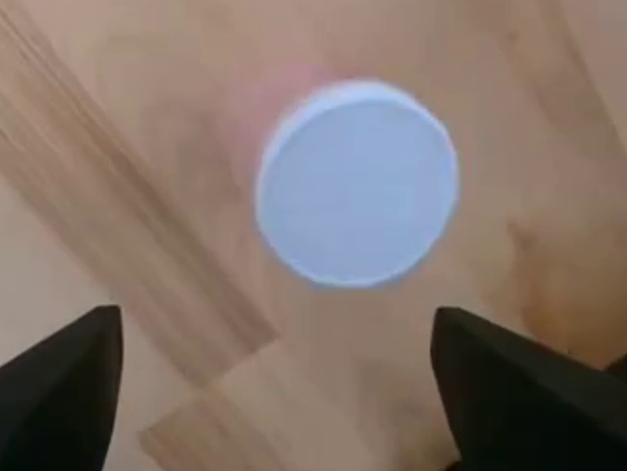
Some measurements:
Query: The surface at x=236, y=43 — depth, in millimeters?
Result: Roughly 128mm.
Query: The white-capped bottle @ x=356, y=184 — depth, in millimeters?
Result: Roughly 79mm.
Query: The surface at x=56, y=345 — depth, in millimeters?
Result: Roughly 83mm.
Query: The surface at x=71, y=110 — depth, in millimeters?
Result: Roughly 125mm.
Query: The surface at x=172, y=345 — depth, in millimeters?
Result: Roughly 148mm.
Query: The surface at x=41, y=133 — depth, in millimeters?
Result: Roughly 125mm.
